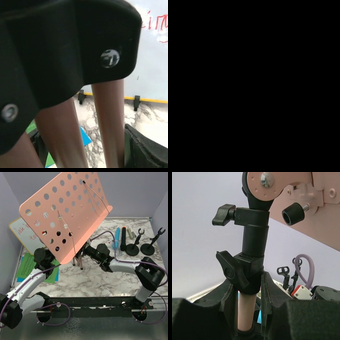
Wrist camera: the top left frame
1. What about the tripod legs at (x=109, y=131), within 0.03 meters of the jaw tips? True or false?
false
